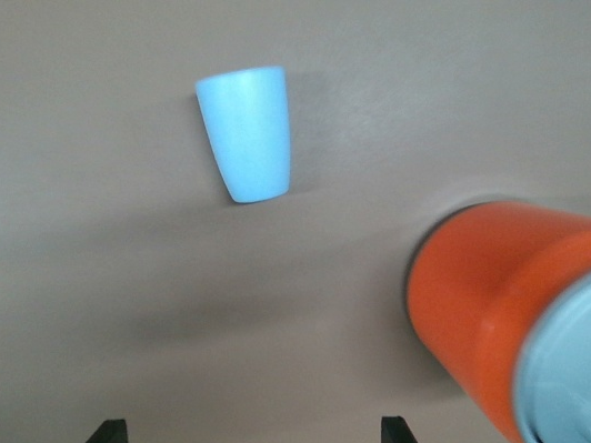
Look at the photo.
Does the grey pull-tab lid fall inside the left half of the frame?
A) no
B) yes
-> A
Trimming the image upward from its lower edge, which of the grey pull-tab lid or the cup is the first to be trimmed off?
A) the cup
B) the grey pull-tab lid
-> B
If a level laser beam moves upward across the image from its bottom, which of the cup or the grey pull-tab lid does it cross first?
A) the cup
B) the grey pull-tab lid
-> B
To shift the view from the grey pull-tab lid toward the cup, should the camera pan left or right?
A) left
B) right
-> A
